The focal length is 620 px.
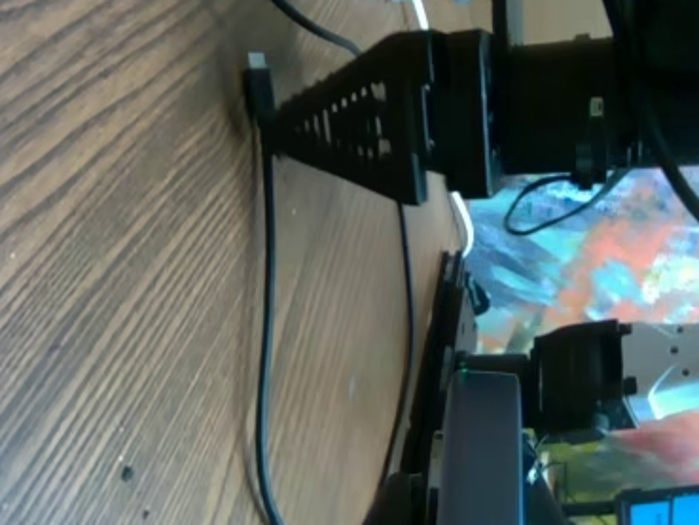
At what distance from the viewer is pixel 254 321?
287 mm

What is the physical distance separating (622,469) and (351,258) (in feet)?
4.707

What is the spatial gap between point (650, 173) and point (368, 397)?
758 millimetres

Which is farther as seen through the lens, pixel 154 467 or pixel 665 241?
pixel 665 241

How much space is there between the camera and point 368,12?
454 millimetres

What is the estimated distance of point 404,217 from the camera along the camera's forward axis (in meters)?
0.496

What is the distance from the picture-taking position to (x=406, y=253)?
495 mm

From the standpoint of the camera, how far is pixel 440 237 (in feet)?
1.968

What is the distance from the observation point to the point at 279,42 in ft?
1.073

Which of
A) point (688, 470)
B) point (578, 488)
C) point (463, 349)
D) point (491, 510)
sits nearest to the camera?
point (491, 510)

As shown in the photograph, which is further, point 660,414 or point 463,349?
point 463,349

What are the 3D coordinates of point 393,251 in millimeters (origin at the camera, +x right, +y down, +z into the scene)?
(34, -8, 470)

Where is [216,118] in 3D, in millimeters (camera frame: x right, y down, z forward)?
(-54, -60, 271)

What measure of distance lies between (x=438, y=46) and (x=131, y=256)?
0.443ft

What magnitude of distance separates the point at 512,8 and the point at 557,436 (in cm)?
31.1

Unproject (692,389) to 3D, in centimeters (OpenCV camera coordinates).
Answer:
(23.7, 8.8, 39.5)

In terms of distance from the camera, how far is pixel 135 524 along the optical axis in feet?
0.690

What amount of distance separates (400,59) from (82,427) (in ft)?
0.543

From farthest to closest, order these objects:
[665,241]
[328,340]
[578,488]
[578,488] → [665,241] → [328,340]

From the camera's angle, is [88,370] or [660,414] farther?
[660,414]

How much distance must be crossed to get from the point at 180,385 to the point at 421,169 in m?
0.123

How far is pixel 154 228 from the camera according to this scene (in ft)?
0.759

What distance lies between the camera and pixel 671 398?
403mm
